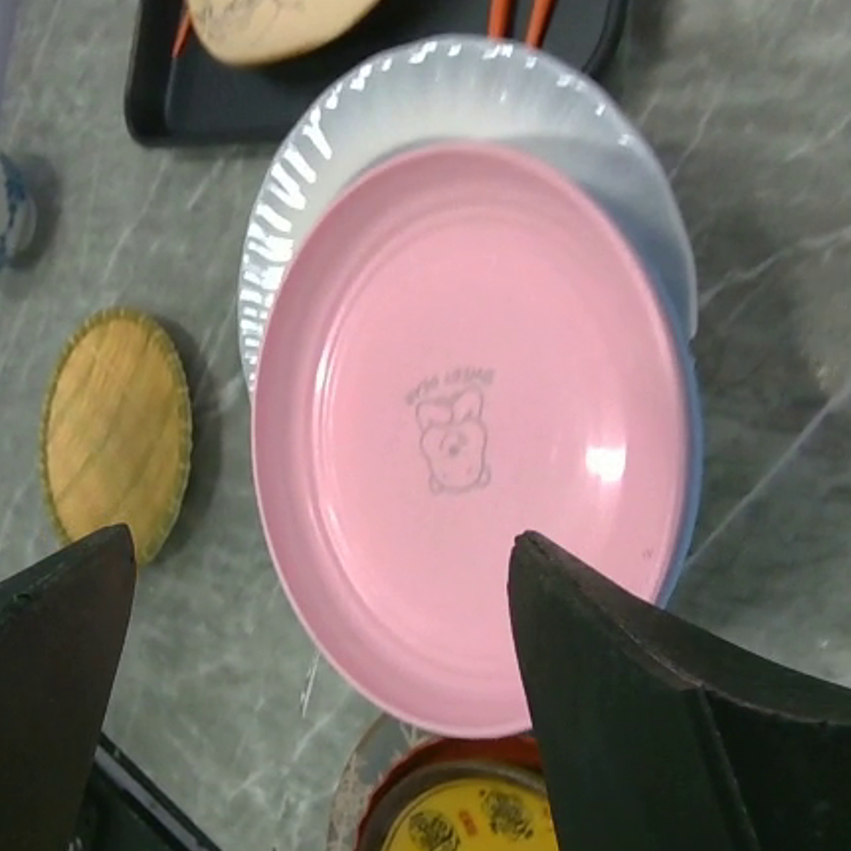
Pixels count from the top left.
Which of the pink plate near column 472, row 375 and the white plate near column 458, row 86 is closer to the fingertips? The pink plate.
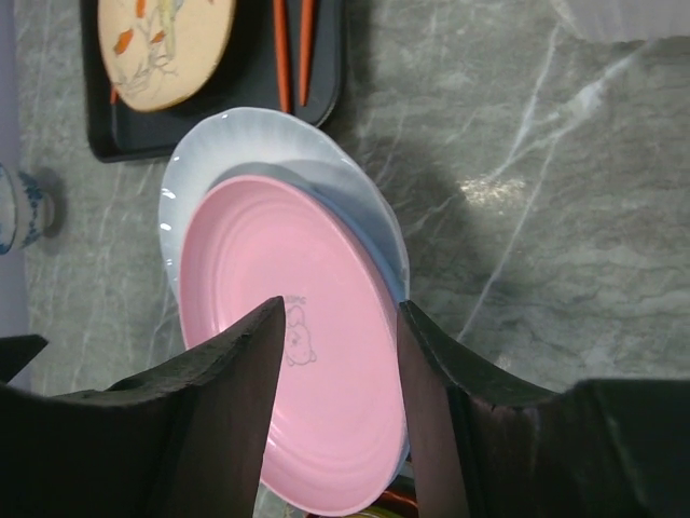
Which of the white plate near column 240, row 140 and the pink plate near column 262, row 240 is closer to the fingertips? The pink plate.
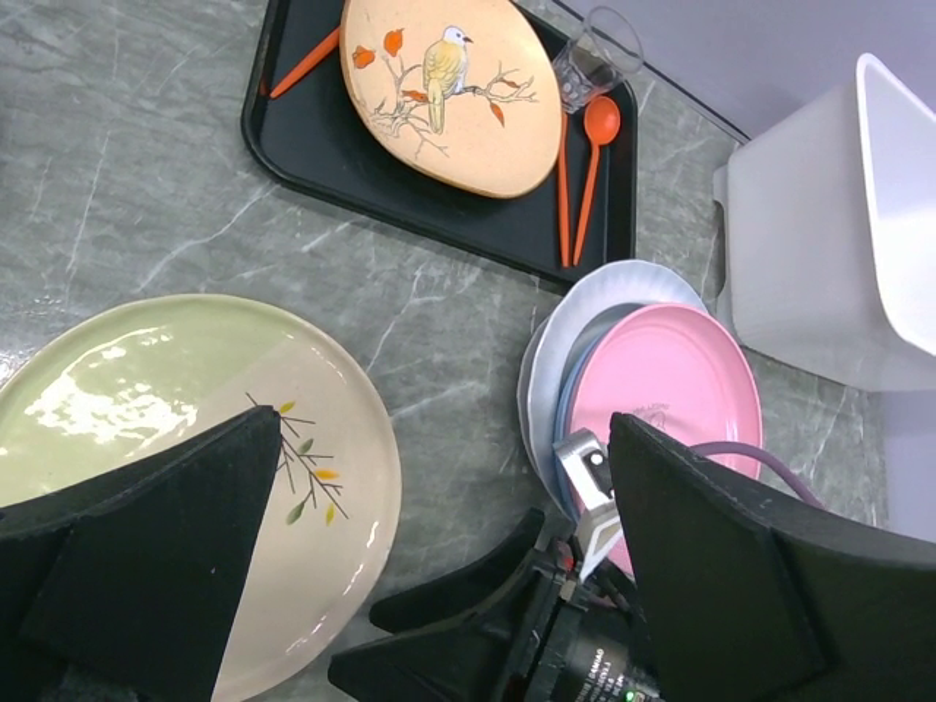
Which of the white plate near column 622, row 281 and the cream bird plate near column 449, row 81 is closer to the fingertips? The white plate.
